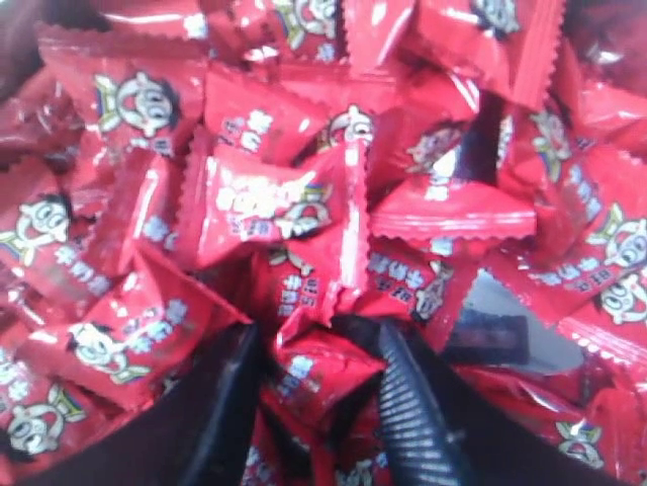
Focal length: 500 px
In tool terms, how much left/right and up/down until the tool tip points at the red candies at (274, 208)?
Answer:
0.9cm left; 3.9cm up.
